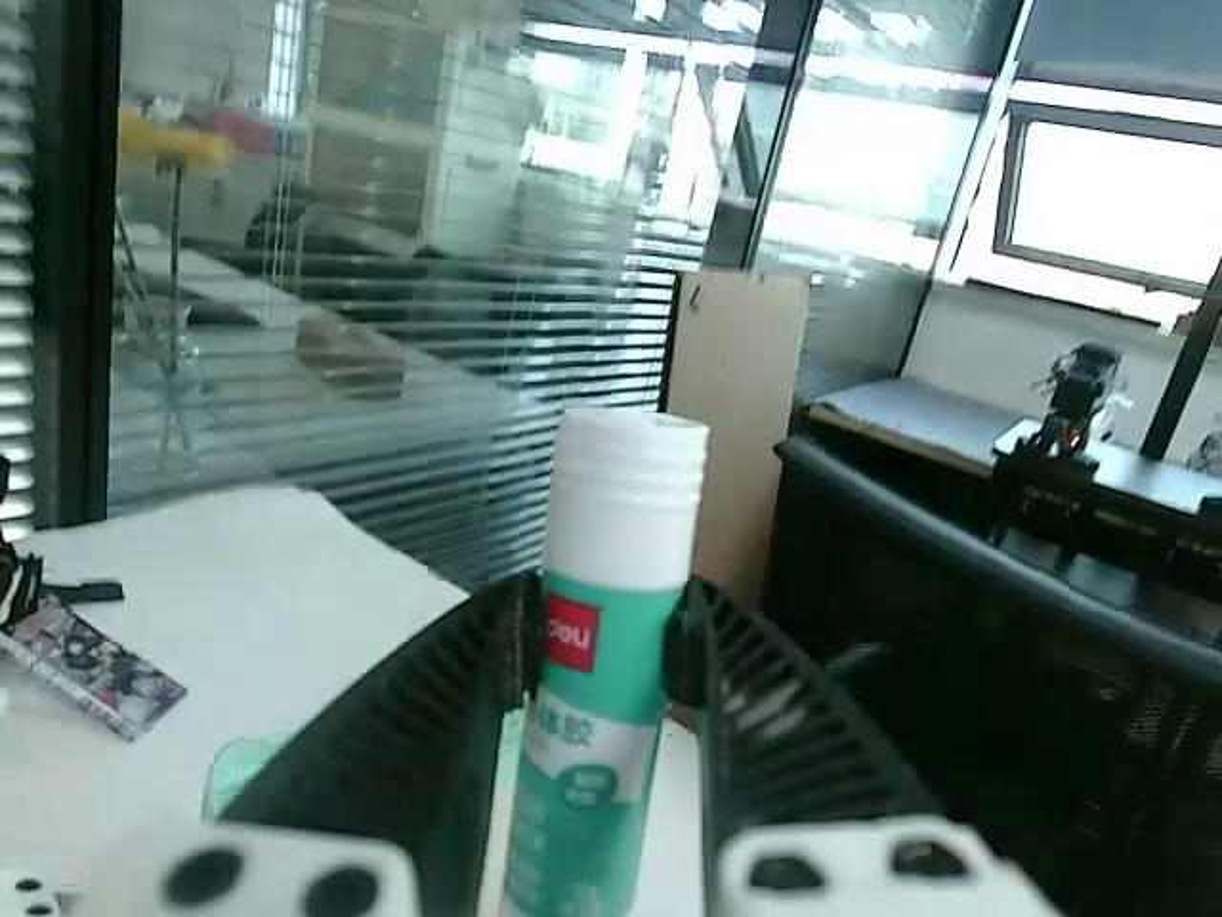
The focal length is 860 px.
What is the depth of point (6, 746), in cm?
44.8
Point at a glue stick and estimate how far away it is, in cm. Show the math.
Position in the image: (611, 629)
Edge pixels: (542, 659), (662, 674)
Size in the image = √((662 − 542)² + (674 − 659)²) = 121 px
Actual size ≈ 1.8 cm
Depth = focal length × actual size / size in the image = 860 × 1.8 / 121 = 12.8 cm
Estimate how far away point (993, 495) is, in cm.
117.3
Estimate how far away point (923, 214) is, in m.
1.710
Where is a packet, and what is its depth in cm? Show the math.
Position in the image: (94, 660)
Edge pixels: (21, 621), (161, 717)
Size in the image = √((161 − 21)² + (717 − 621)²) = 170 px
Actual size ≈ 9.5 cm
Depth = focal length × actual size / size in the image = 860 × 9.5 / 170 = 48.1 cm
